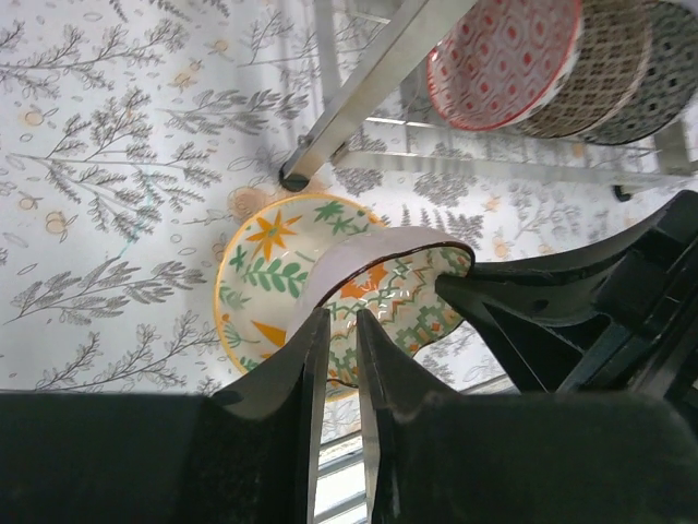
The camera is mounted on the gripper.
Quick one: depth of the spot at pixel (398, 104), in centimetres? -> 37.1 centimetres
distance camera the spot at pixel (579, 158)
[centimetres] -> 45.6 centimetres
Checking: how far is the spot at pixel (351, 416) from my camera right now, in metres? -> 0.316 metres
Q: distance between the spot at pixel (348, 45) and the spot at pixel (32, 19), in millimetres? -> 223 millimetres
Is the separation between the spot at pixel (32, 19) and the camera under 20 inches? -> Yes
